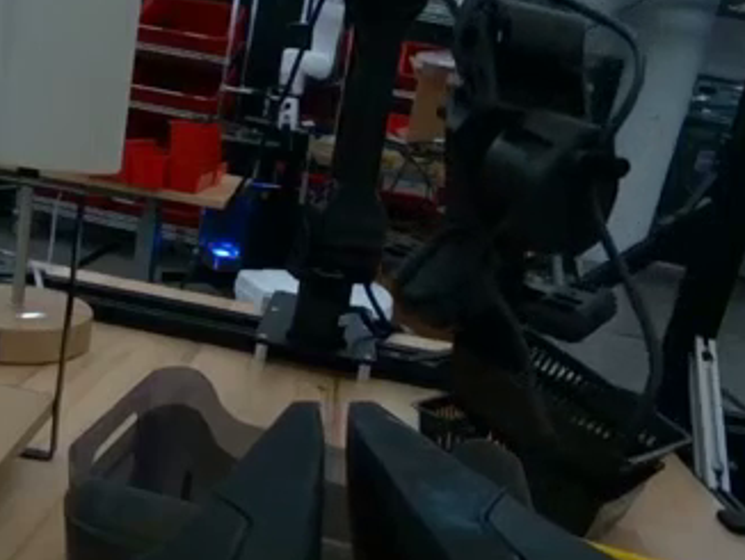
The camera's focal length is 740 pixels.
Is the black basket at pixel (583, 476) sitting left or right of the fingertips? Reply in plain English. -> Right, no doubt.
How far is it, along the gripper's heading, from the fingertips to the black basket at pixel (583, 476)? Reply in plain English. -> That'd be 33.2 cm.
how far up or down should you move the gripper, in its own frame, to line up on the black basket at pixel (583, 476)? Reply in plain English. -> Jog 21.7 cm down.
